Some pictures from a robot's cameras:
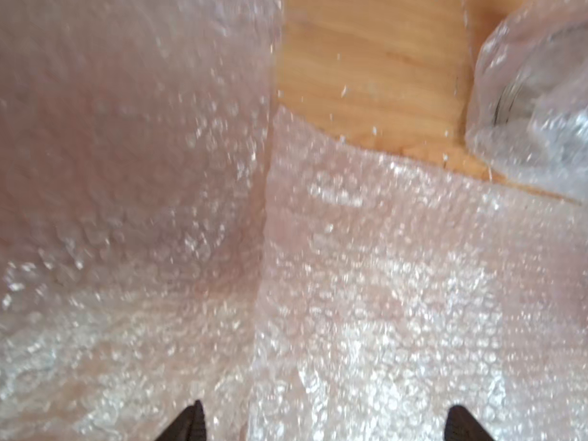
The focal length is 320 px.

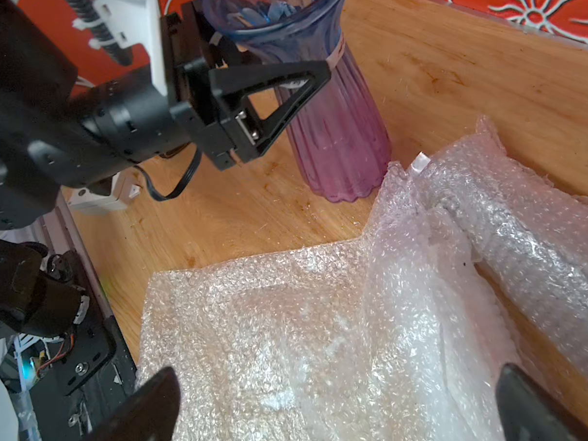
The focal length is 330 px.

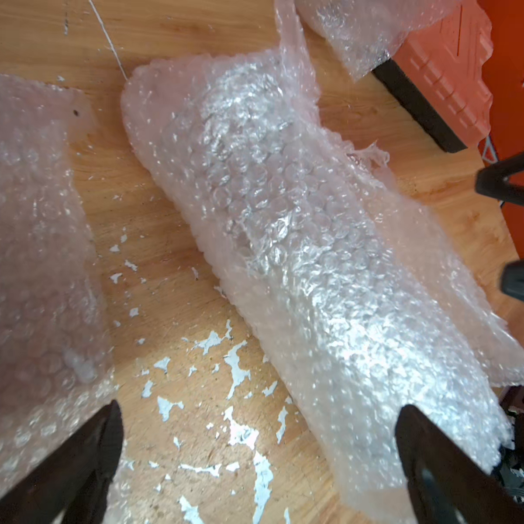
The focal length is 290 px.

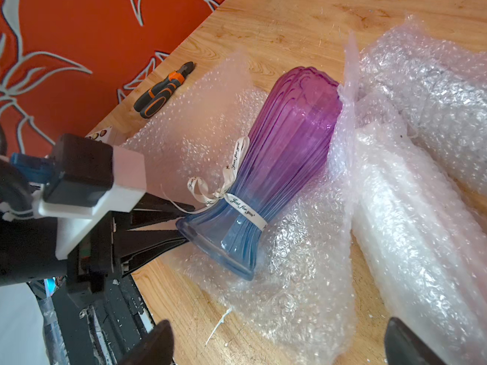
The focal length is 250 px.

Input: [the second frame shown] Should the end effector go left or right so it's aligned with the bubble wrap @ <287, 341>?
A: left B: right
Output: A
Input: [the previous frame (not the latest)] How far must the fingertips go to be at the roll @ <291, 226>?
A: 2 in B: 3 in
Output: B
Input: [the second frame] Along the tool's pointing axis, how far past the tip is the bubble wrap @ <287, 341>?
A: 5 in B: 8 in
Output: B
